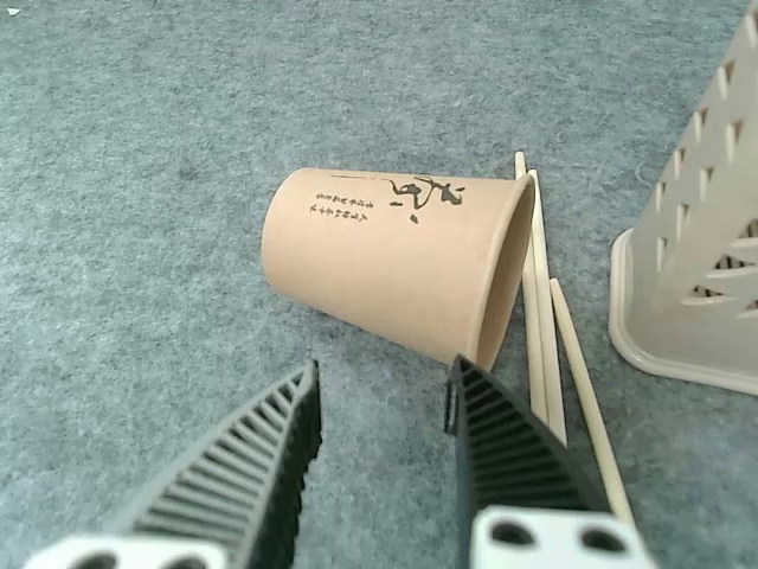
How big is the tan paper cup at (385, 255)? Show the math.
Real span ≈ 9.4 cm
Endpoints: (262, 238), (520, 274)
Span in the image = √((520 - 262)² + (274 - 238)²) = 260 px
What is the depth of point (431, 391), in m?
0.203
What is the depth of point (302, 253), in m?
0.176
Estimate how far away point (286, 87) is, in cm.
30.1
